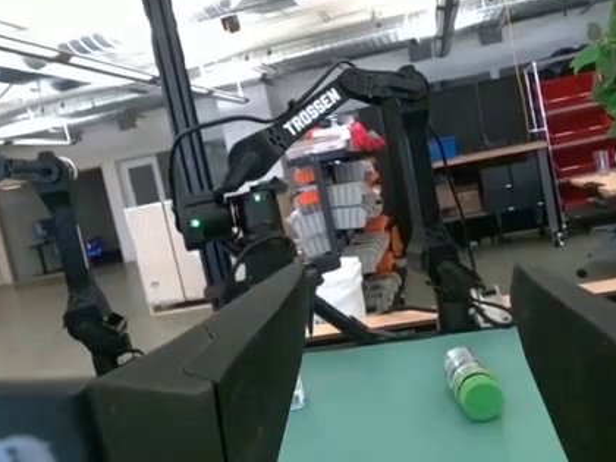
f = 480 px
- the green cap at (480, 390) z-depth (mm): 500
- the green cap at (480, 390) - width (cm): 4.4
